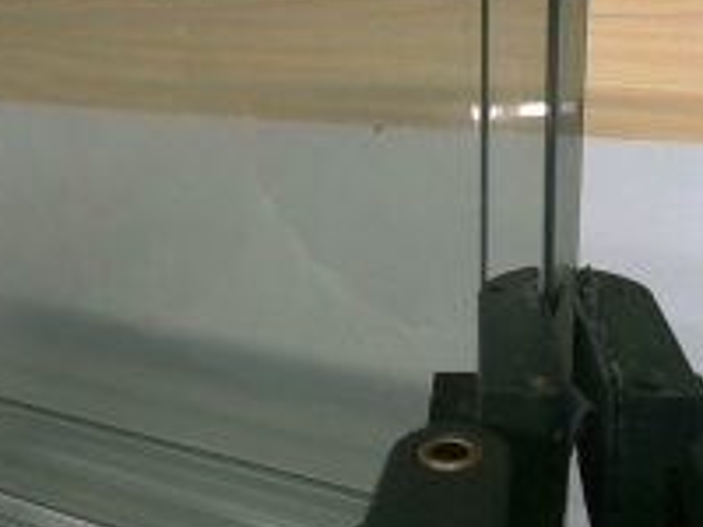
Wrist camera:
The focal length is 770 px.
In camera coordinates, point column 455, row 476 has a depth of 3 inches.
Seen from the camera, of point column 673, row 61 and point column 135, row 317 the further one is point column 673, row 61.
Relative to the camera, point column 599, row 47 sits at a depth of 10 inches.
Seen from the camera, point column 676, row 43 lies at a depth of 9 inches.
